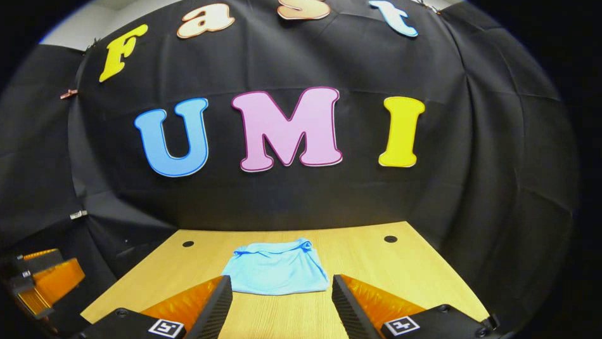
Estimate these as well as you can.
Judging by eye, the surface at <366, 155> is 27.4 inches from the camera.
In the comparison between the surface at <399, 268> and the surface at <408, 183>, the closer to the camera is the surface at <399, 268>.
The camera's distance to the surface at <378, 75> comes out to 23.5 inches.
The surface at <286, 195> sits 29.5 inches from the camera.
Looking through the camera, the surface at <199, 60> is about 22.1 inches away.
